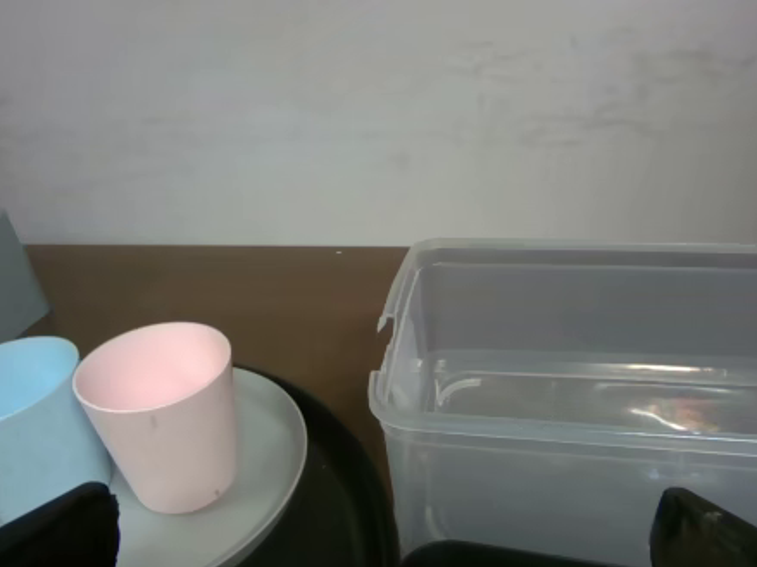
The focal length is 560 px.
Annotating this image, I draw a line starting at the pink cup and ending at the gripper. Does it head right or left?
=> right
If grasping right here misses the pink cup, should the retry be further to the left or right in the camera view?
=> left
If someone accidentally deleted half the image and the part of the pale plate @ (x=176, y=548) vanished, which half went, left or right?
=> left
